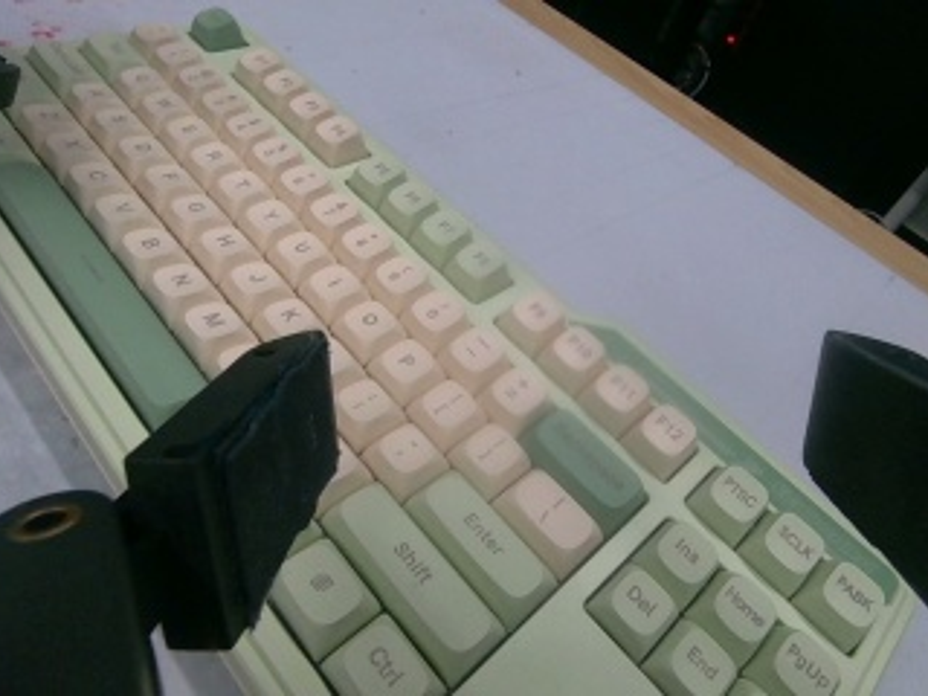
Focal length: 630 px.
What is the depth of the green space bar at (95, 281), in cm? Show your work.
Physical span ≈ 1.8 cm
Endpoints: (64, 305), (117, 265)
Span in pixels = √((117 − 64)² + (305 − 265)²) = 66 px
Depth = focal length × physical span ÷ span in pixels = 630 × 1.8 ÷ 66 = 17.2 cm
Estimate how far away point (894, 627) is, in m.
0.174
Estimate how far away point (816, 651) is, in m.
0.155
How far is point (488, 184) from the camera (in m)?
0.322
